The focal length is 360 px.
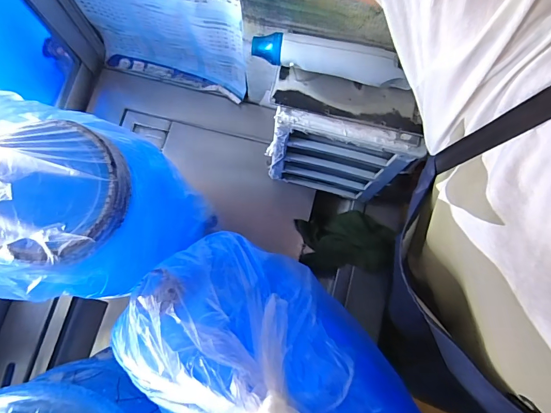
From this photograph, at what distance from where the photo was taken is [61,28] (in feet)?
2.201

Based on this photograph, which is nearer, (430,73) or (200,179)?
(430,73)

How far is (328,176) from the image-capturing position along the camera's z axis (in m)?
0.672

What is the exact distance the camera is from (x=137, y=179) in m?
0.331

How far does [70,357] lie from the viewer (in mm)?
694

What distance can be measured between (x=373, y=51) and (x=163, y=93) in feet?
1.614

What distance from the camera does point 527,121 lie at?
199 millimetres

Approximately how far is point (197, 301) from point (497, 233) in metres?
0.218

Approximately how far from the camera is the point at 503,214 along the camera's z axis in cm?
21.4

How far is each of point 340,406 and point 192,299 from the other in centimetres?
15.4

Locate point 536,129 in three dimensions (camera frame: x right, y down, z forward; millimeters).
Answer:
(140, -41, 195)

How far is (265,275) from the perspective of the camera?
1.142ft

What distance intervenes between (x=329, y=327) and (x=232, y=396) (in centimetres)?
13.4

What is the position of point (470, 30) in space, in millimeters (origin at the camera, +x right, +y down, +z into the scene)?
(101, -91, 189)

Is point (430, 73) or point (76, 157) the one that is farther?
point (76, 157)

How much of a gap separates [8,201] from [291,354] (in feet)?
0.843

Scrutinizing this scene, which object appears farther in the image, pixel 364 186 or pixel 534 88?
pixel 364 186

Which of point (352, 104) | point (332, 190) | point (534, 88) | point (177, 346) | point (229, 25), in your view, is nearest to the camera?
point (534, 88)

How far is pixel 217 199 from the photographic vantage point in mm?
744

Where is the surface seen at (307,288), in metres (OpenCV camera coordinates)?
(0.034, 0.086, 0.380)

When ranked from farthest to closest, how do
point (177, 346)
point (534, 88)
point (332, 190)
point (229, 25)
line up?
point (332, 190), point (229, 25), point (177, 346), point (534, 88)

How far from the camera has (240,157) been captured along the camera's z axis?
29.94 inches

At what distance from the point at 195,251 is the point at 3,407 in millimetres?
214
